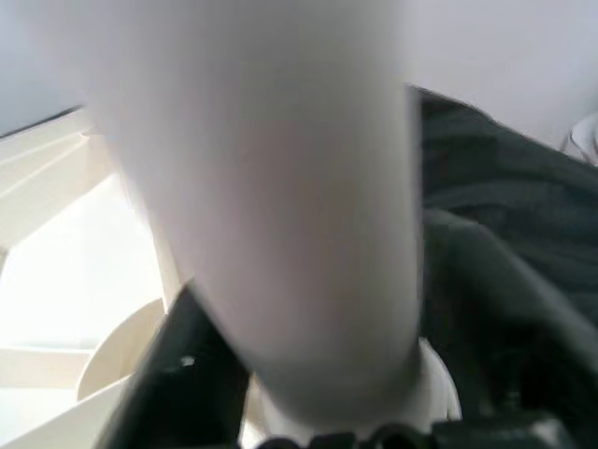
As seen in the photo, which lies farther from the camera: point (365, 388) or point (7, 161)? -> It would be point (7, 161).
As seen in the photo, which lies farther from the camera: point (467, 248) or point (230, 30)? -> It would be point (467, 248).
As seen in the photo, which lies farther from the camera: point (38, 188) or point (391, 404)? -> It would be point (38, 188).
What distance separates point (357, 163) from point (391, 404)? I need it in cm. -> It's about 4.6 centimetres.
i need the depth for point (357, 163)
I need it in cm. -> It's roughly 5.1 centimetres from the lens.
